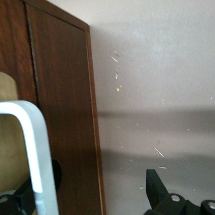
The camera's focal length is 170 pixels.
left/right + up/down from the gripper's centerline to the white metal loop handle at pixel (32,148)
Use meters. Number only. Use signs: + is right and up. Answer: (-0.033, +0.044)
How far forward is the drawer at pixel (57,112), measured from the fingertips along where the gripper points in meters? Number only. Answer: 0.015
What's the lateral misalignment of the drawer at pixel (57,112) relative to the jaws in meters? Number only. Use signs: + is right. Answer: -0.038
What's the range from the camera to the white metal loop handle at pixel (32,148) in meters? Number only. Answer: 0.103
